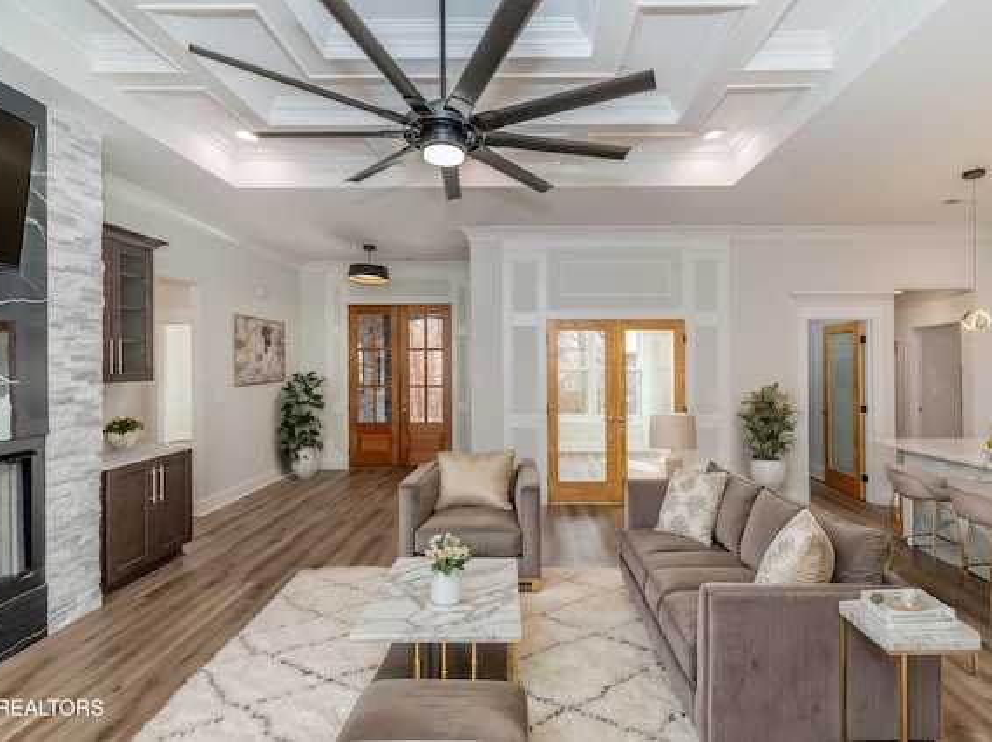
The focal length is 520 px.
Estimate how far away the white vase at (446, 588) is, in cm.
231.1
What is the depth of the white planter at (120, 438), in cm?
394.8
